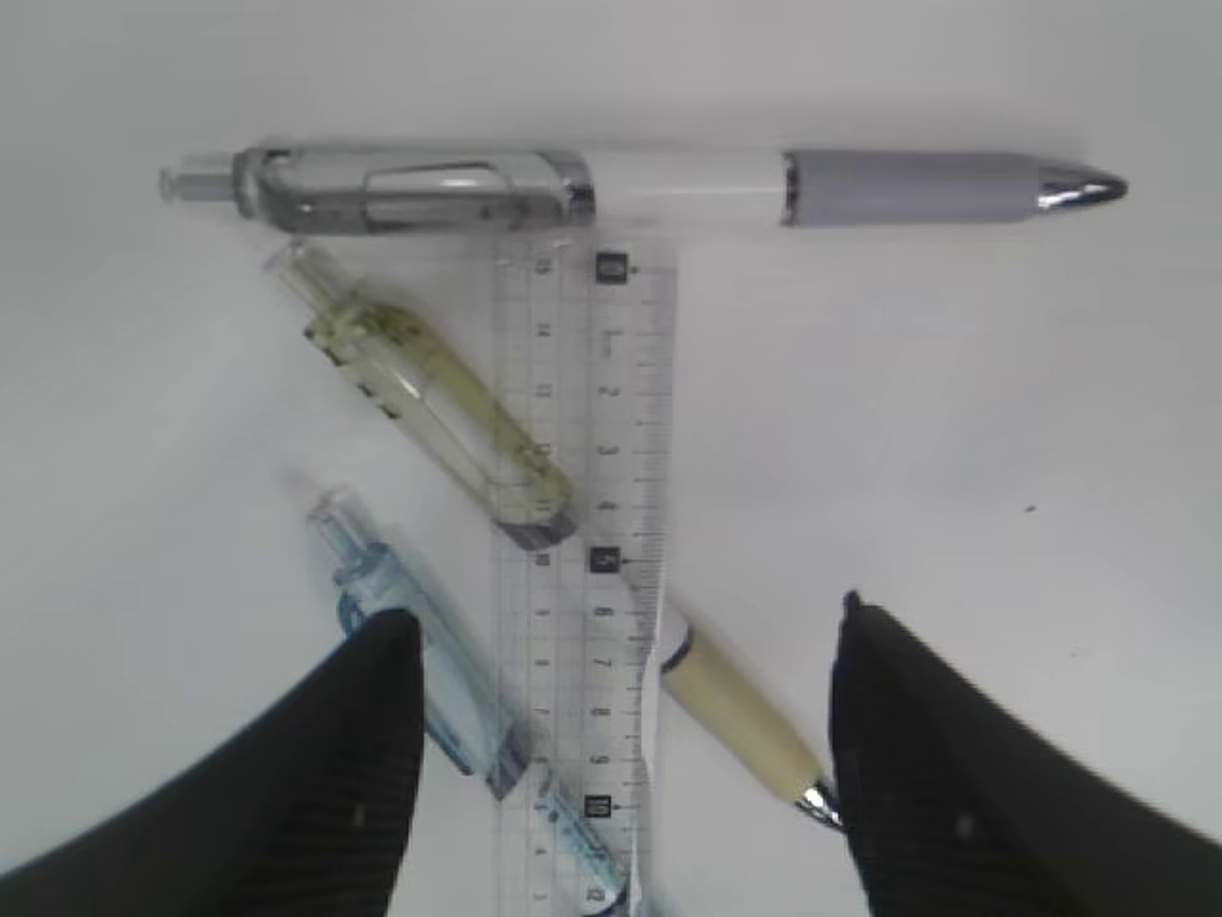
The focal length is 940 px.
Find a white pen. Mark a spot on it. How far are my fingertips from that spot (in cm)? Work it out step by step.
Where the fingertips would meet: pixel (629, 674), depth ≈ 12.0 cm
White pen: pixel (308, 190), depth ≈ 14.0 cm
Forward = object depth - fingertip depth = 14.0 - 12.0 = 2.0 cm
Right of the fingertips ≈ -4.7 cm
Down from the fingertips ≈ -6.7 cm
Distance = √(forward² + right² + down²) = √(2.0² + (-4.7)² + (-6.7)²) = 8.4 cm
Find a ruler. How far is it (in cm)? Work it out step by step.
Pixel: (583, 300)
Edge pixels: (495, 572), (661, 572)
Size in the image = 661 - 495 = 166 px
Actual size ≈ 3.0 cm
Distance = focal length · actual size / size in the image = 940 · 3.0 / 166 = 17.0 cm
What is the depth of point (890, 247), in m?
0.155
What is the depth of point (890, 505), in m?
0.170
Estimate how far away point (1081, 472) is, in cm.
17.0
